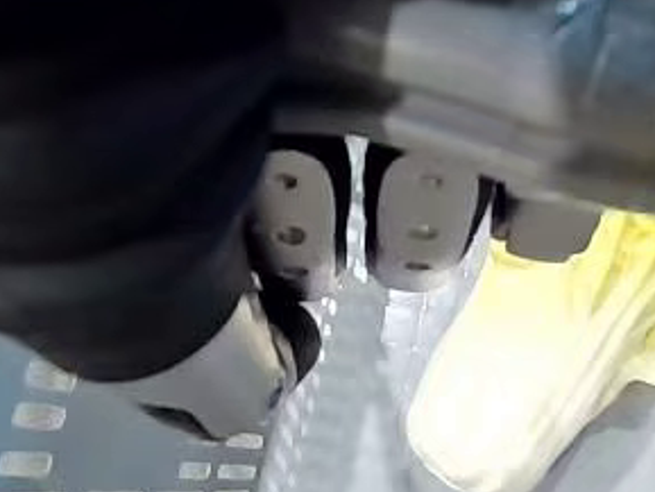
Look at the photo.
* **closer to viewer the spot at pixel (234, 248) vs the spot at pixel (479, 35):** the spot at pixel (479, 35)
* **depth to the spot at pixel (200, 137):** 6.3 centimeters
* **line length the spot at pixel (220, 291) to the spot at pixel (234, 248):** 0.5 centimeters
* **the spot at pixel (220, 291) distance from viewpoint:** 8.0 centimeters
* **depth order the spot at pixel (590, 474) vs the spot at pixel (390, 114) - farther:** the spot at pixel (590, 474)
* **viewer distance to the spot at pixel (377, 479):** 33.3 centimeters
